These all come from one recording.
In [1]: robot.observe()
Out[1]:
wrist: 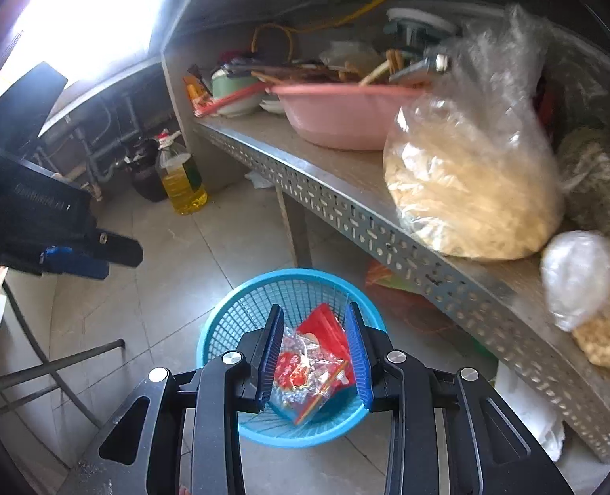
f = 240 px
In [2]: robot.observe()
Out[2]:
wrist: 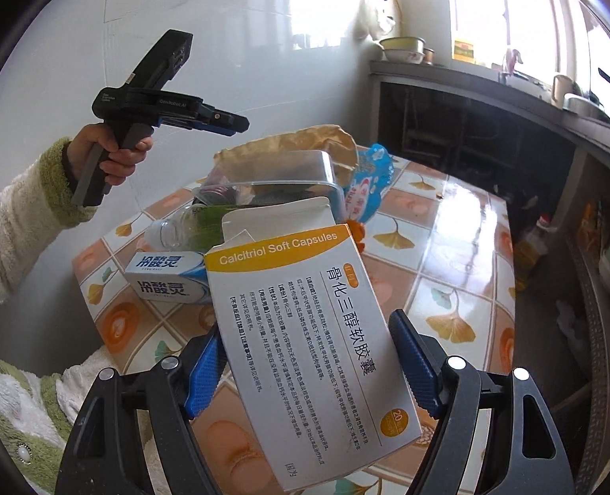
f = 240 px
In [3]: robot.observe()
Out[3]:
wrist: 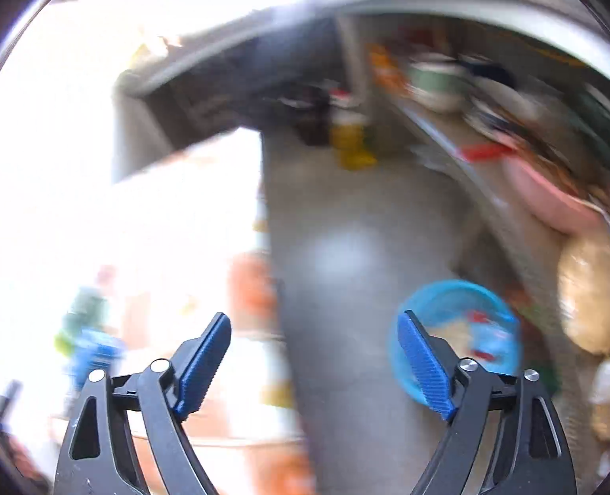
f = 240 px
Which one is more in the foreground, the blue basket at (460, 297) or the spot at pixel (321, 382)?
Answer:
the blue basket at (460, 297)
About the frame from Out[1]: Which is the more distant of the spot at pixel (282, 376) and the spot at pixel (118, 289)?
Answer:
the spot at pixel (118, 289)
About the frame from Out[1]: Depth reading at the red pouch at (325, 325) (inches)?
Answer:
14.5 inches
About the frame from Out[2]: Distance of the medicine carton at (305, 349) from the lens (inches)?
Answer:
3.7 inches
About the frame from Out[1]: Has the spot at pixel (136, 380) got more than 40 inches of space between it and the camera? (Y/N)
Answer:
N
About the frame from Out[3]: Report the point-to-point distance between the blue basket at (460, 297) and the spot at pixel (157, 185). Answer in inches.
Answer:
26.4 inches
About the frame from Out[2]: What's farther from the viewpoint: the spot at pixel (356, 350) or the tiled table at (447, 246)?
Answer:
the tiled table at (447, 246)
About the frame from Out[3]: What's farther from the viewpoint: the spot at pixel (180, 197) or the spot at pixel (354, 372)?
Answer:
the spot at pixel (354, 372)
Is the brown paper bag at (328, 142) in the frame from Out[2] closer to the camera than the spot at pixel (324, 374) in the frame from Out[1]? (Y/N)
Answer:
Y
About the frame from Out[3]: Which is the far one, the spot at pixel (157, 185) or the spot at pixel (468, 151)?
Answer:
the spot at pixel (157, 185)
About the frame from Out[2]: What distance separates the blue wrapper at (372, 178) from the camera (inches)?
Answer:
11.8 inches
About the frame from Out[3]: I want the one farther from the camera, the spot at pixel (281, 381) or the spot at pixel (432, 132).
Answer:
the spot at pixel (432, 132)
